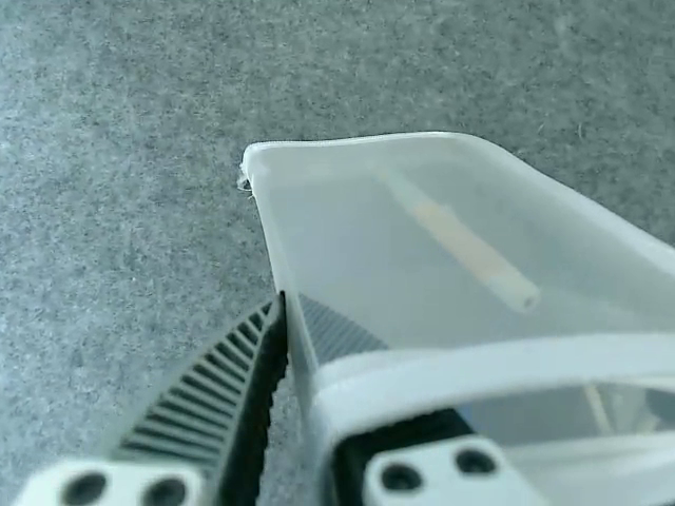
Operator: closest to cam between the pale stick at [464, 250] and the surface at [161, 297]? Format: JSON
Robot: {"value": "pale stick at [464, 250]"}
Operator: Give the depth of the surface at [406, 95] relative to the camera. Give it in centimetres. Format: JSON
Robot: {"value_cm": 26.4}
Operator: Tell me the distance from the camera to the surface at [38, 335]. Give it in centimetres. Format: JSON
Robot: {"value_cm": 23.7}
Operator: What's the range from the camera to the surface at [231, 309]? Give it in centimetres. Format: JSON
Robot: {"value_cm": 24.4}
